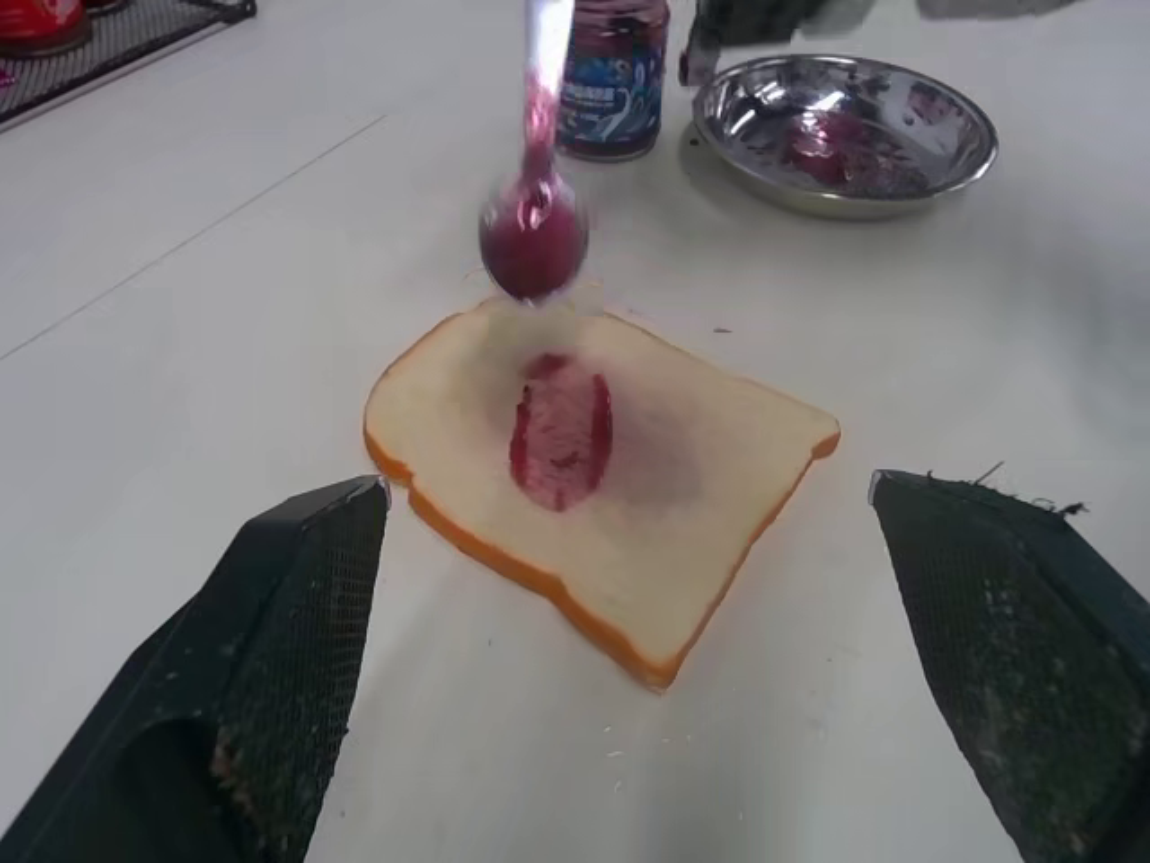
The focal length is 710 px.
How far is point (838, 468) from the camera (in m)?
0.23
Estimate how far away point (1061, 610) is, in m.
0.07
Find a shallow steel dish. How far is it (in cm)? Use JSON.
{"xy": [845, 130], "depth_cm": 36.7}
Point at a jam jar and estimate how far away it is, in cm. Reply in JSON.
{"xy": [611, 72], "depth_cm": 31.5}
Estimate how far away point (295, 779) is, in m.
0.07
